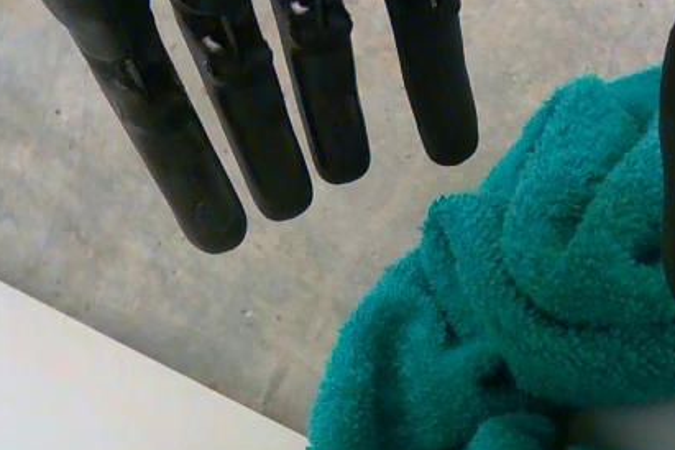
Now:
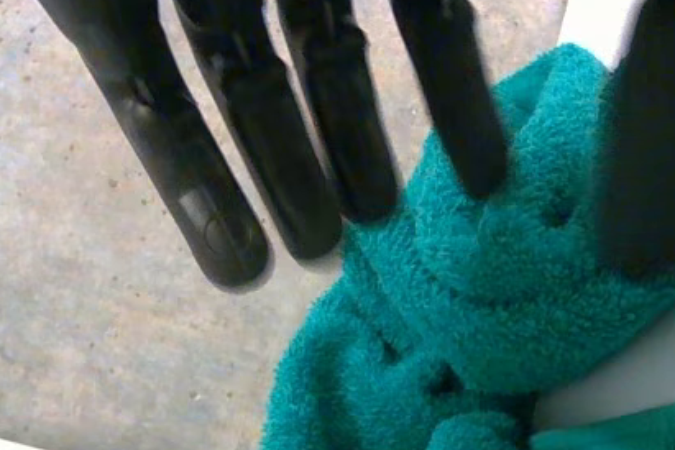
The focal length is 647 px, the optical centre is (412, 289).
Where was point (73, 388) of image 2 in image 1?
[135, 280]
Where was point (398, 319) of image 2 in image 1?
[465, 305]
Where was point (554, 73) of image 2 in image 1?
hidden
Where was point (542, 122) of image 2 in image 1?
[654, 149]
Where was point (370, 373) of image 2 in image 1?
[429, 353]
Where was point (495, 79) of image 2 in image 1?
[605, 58]
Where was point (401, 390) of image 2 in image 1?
[456, 376]
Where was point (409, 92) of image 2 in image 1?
[515, 55]
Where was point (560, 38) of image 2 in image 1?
out of view
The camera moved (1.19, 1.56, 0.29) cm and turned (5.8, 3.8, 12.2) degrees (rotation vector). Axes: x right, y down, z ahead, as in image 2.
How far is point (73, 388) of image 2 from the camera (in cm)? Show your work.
Match in image 1: (135, 280)
Lens distortion: small
Without the rotation = (135, 280) rotated by (-5.8, -3.8, -12.2) degrees = (92, 412)
Disparity in y = 412 - 388 = 24 px
Pixels from centre = 412 - 289 = 123 px
Depth = (focal length · move down - pixels from centre · move ahead) / disparity = (647 · 1.56 - 123 · 0.29) / 24 = (1009.32 - 35.67) / 24 = 973.65 / 24 = 40.6 cm
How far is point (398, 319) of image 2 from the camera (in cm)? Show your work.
Match in image 1: (465, 305)
Lens distortion: small
Without the rotation = (465, 305) rotated by (-5.8, -3.8, -12.2) degrees = (432, 363)
Disparity in y = 363 - 319 = 44 px
Pixels from centre = 363 - 289 = 74 px
Depth = (focal length · move down - pixels from centre · move ahead) / disparity = (647 · 1.56 - 74 · 0.29) / 44 = (1009.32 - 21.46) / 44 = 987.86 / 44 = 22.5 cm
